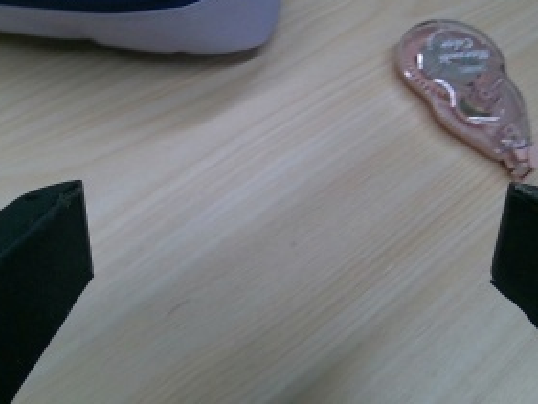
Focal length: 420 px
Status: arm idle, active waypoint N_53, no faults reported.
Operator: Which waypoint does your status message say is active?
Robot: N_53
Operator: What length does the dispenser at 468,90 have in cm?
Robot: 8.6
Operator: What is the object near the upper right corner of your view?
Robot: a pink correction tape dispenser
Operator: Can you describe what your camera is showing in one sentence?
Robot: A translucent pink tape dispenser lies on a light wood-grain surface, with part of a pale grey and navy object at the top left and two dark gripper fingers at the sides.
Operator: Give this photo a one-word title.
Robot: Tabletop
